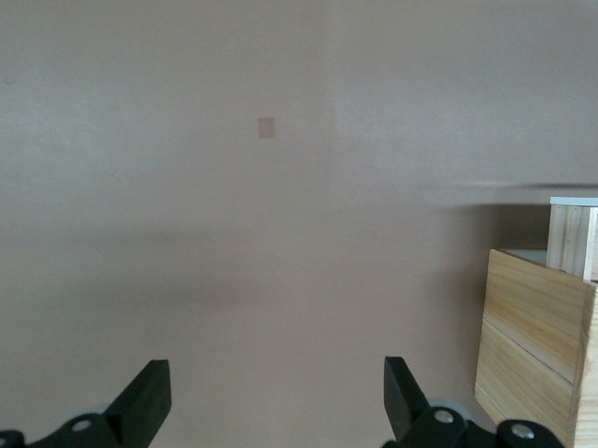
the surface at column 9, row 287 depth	55.4 centimeters.
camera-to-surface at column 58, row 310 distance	56.2 centimeters.
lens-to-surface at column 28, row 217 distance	53.9 centimeters.
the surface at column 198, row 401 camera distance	59.7 centimeters.
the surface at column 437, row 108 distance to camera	53.5 centimeters.
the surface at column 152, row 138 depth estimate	52.9 centimeters.
